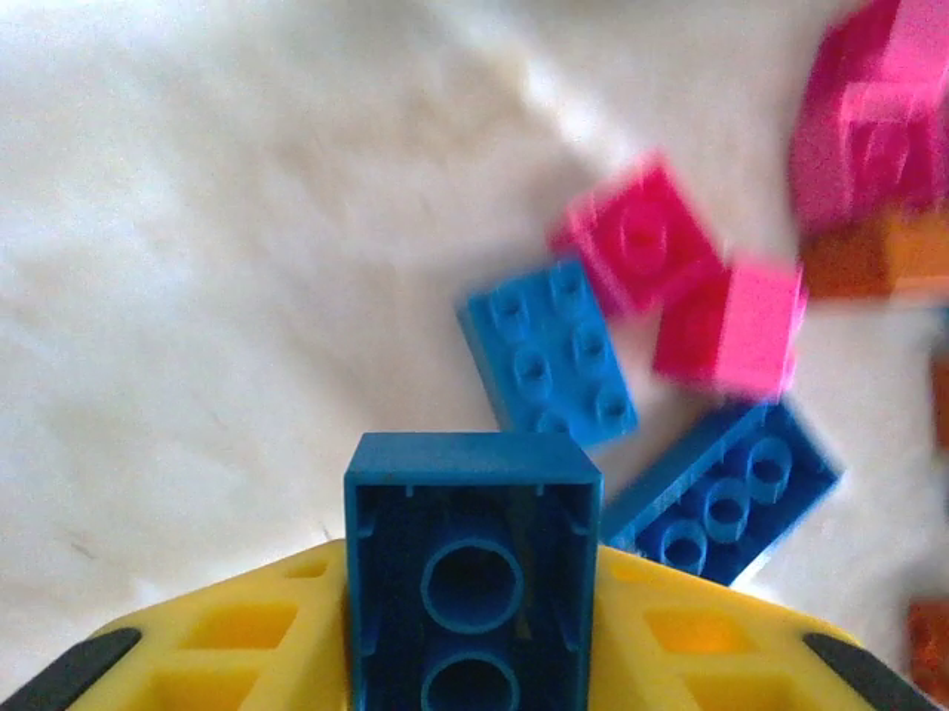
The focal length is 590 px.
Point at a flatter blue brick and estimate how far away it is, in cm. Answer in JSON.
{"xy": [536, 329], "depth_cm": 14.5}
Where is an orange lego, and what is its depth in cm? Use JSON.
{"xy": [887, 255], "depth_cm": 15.2}
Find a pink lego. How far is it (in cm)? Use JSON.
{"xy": [727, 334], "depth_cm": 14.3}
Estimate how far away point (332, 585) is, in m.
0.07
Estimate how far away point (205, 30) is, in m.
0.15
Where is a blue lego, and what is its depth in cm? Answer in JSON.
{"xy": [472, 529], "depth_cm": 7.4}
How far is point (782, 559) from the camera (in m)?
0.18
